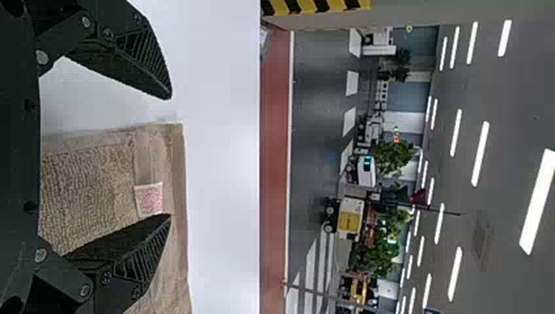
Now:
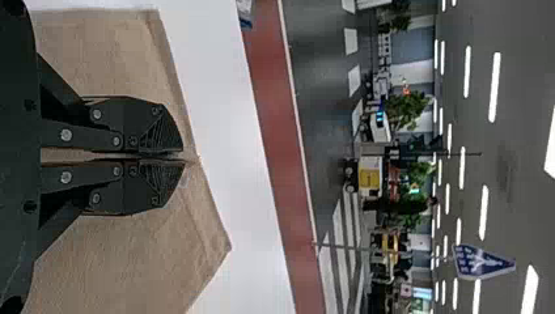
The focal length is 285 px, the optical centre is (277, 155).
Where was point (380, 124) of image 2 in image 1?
[367, 168]
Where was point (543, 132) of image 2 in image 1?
[522, 208]
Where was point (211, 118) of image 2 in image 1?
[208, 211]
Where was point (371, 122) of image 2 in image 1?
[358, 164]
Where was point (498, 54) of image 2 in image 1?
[486, 123]
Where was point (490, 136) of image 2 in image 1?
[470, 199]
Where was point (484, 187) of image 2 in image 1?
[459, 249]
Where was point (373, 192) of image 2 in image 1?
[351, 236]
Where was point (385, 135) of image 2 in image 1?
[370, 180]
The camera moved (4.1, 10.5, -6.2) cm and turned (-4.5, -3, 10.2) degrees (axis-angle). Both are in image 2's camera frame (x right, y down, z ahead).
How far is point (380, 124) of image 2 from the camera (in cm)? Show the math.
Match in image 1: (367, 168)
Lens distortion: small
Corrected for the turn = (367, 168) rotated by (4.5, 3, -10.2) degrees = (383, 128)
Parallax in y = 128 - 124 = 4 px, too small to triangulate
Estimated depth ~ 724.1 cm
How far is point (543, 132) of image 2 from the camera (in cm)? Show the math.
Match in image 1: (522, 208)
Lens distortion: small
Corrected for the turn = (522, 208) rotated by (4.5, 3, -10.2) degrees = (552, 140)
Parallax in x = 552 - 543 = 9 px, too small to triangulate
Estimated depth ~ 352.1 cm
